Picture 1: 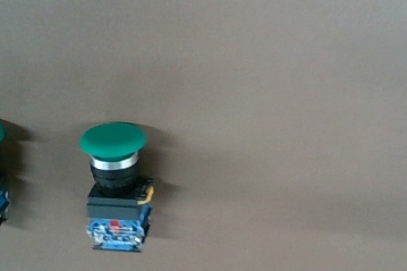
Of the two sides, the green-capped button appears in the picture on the left.
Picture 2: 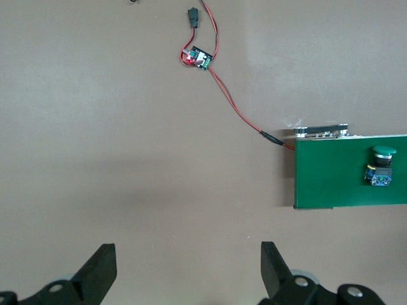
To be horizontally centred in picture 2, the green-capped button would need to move left.
